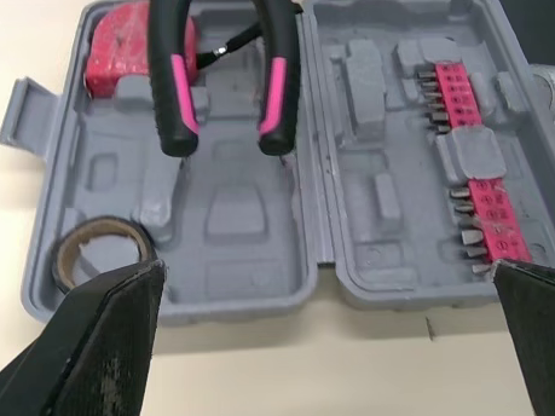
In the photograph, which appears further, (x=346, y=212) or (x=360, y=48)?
(x=360, y=48)

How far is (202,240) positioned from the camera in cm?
21.7

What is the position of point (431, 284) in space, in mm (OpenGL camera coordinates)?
(67, -34, -203)

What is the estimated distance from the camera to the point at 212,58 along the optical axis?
270mm

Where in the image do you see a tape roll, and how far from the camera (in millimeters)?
[100, 255], 213 millimeters

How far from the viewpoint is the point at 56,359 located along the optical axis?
61 millimetres

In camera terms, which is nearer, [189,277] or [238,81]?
[189,277]

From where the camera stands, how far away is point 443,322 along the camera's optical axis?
0.655ft

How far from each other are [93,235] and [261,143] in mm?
104

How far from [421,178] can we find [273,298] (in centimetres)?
10.0

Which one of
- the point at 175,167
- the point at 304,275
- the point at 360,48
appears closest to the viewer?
the point at 304,275

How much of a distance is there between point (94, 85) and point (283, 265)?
0.14 metres

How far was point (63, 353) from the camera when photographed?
61 millimetres

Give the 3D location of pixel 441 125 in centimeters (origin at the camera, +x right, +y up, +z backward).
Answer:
(8.6, 4.3, -24.7)

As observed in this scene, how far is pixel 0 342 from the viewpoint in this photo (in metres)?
0.20

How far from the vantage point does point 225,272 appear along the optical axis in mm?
208

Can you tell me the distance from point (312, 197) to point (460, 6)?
167 mm

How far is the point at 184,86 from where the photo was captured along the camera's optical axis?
0.501 feet
